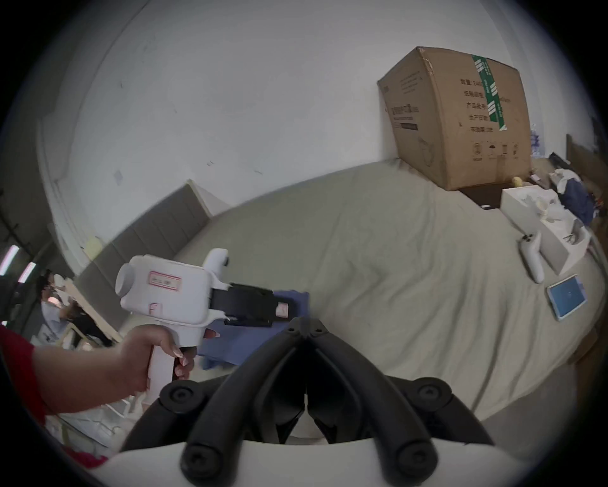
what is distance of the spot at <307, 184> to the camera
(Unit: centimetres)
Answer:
104.7
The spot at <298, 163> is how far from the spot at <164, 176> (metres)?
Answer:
1.249
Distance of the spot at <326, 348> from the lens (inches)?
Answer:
2.9
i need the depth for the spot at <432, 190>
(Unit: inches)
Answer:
20.0
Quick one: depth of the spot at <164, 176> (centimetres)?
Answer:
124.5
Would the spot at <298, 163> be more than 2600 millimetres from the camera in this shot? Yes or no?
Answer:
no
